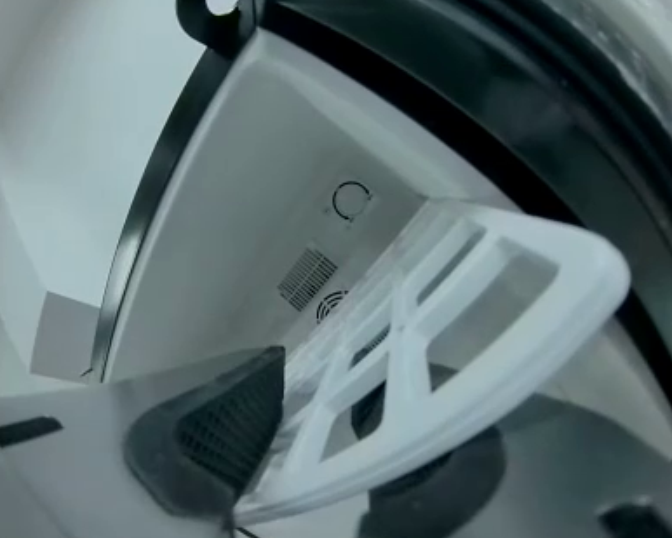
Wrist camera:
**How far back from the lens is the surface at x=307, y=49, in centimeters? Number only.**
7.8

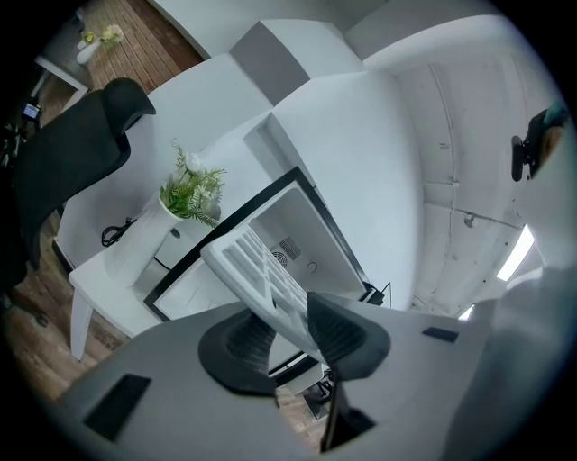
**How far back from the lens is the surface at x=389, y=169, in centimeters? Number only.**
91.4

